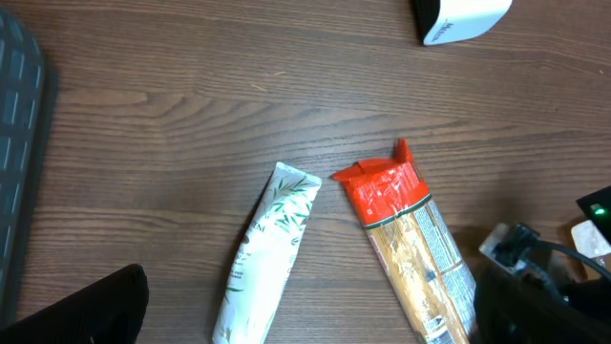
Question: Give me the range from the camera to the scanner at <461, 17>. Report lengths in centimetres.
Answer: That's 33.1 centimetres.

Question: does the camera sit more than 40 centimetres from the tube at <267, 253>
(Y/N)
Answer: N

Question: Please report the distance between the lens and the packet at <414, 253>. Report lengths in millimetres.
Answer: Depth: 333 millimetres.

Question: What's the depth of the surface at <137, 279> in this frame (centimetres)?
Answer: Maybe 9.0 centimetres.

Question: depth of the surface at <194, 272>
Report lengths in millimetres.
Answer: 321 millimetres or so.

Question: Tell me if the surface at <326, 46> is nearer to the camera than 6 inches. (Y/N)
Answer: N

